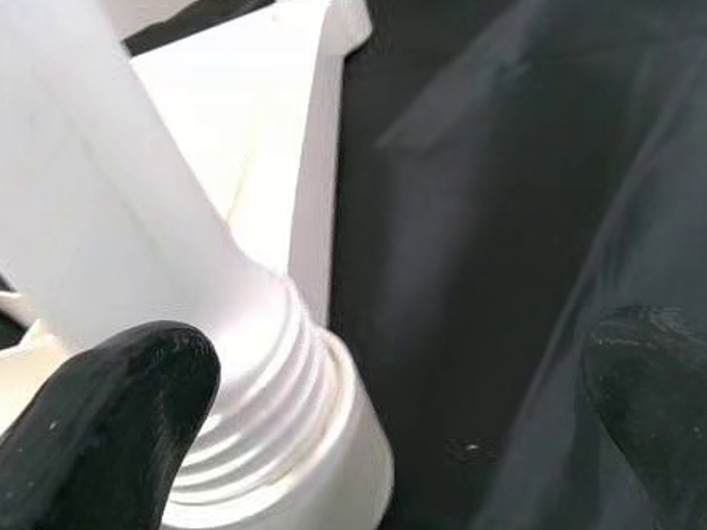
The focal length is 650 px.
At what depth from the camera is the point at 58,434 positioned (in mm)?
65

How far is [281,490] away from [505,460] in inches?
2.59

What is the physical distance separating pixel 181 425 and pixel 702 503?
6.5 centimetres

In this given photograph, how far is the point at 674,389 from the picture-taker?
0.078 meters

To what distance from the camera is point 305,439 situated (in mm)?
136

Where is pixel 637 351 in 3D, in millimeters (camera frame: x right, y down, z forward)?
(38, 12, 88)

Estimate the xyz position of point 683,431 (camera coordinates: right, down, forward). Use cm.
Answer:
(3.8, 1.9, 7.5)

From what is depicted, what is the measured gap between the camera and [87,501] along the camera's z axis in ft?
0.207

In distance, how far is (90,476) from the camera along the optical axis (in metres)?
0.063

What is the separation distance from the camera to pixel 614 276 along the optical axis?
208mm

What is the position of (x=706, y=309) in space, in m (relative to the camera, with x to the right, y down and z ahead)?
(0.102, 0.013, 0.188)

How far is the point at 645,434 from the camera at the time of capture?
0.277 ft

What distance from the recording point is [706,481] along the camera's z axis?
7.2cm

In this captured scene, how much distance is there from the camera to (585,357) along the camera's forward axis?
10.5cm
